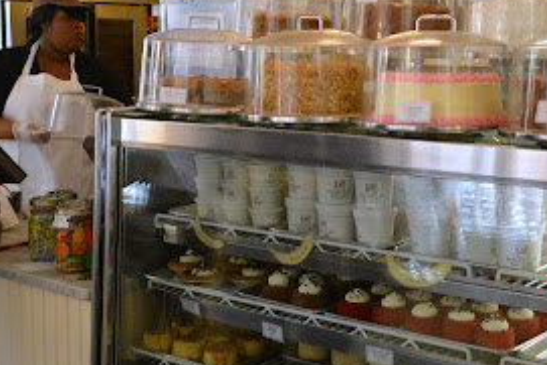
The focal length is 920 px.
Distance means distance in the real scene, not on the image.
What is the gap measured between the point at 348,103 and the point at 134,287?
2.83 feet

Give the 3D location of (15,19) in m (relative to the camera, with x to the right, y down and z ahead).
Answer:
(-1.70, -1.09, 6.19)

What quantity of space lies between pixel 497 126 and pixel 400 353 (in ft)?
1.91

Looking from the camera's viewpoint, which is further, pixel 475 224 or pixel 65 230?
pixel 65 230

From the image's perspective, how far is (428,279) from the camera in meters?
2.08

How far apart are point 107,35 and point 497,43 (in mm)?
4979

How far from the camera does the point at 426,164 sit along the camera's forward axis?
190 centimetres

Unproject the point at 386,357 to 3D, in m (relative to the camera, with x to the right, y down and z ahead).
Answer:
(0.27, 0.41, 2.16)

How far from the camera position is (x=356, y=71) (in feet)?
7.21

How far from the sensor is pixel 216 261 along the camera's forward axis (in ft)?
8.46

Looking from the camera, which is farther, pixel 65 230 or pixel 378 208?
pixel 65 230

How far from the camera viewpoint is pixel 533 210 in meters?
1.96

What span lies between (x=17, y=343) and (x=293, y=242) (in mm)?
1199

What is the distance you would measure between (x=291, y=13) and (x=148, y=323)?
39.3 inches

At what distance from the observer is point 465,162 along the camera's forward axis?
72.0 inches

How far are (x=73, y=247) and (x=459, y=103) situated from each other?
1.45m

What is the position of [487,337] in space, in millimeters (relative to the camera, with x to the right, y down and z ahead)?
(489, 354, 2078)

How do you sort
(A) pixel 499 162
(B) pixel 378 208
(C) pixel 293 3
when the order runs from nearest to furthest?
1. (A) pixel 499 162
2. (B) pixel 378 208
3. (C) pixel 293 3

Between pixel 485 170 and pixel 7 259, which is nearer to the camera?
pixel 485 170

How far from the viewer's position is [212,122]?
2372mm

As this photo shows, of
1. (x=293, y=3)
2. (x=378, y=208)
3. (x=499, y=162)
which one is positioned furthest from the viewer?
(x=293, y=3)

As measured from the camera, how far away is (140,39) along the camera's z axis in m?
6.93

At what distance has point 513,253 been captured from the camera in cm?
198
